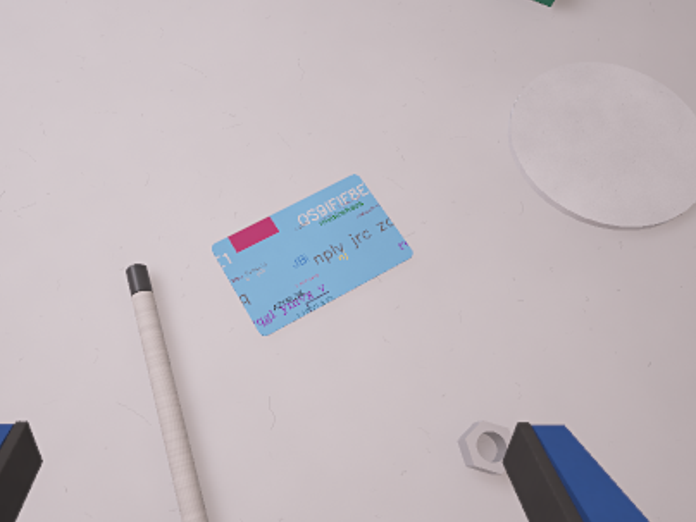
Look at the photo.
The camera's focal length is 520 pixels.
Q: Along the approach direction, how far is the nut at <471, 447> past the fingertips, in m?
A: 0.083 m.
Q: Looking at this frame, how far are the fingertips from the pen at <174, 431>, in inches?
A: 5.3 in.
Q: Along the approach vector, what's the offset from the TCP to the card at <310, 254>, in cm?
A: 16.2 cm.
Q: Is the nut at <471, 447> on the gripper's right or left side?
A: Right.
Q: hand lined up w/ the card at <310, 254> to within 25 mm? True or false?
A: False.
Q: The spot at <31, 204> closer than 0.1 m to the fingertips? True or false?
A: False.
